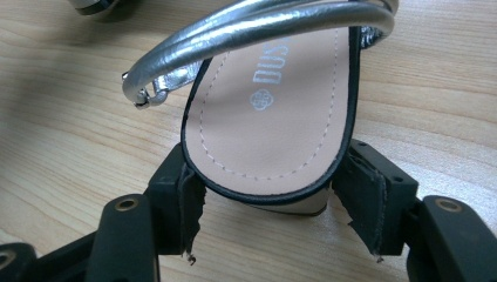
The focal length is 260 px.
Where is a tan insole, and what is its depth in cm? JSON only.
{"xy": [264, 126], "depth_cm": 7.4}
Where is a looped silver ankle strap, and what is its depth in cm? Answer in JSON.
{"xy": [252, 21], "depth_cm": 5.3}
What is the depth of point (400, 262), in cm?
8.9
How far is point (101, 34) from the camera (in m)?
0.206
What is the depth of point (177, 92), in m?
0.160
